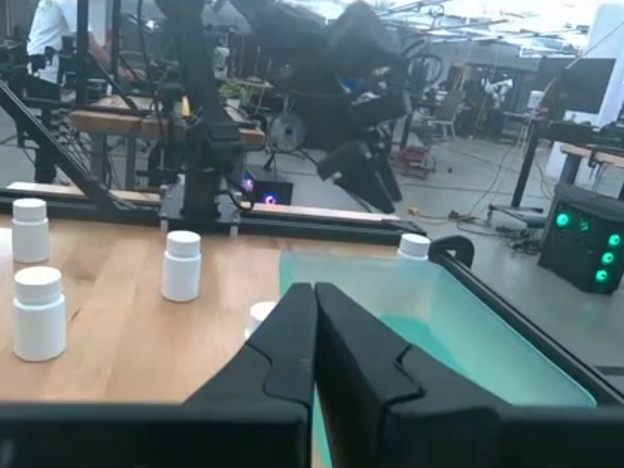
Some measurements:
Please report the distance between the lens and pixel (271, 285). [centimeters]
58.2 cm
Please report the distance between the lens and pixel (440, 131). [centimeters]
492.9 cm
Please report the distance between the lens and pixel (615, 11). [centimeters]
390.9 cm
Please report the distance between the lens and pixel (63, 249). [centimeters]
57.5 cm
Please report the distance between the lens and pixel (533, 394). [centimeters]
40.9 cm
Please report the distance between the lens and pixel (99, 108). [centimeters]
183.4 cm
